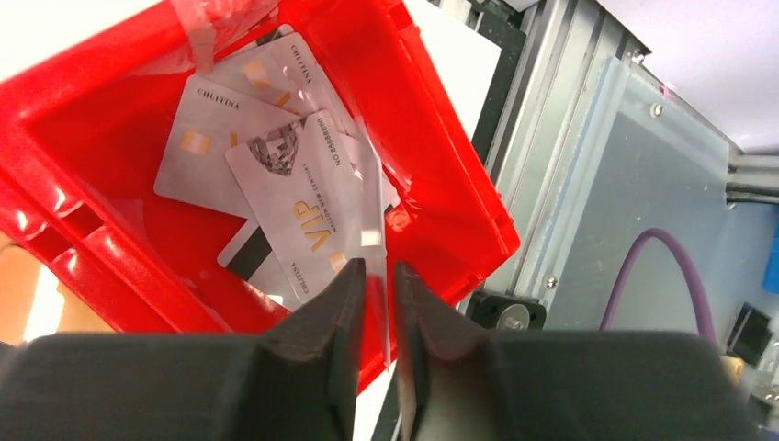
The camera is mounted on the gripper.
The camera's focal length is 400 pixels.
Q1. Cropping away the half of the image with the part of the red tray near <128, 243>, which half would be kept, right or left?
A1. right

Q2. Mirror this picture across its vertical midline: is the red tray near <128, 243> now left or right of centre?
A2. right

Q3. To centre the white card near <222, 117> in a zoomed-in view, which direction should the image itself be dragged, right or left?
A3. right

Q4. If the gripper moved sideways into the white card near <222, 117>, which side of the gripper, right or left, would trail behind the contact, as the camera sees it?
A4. right

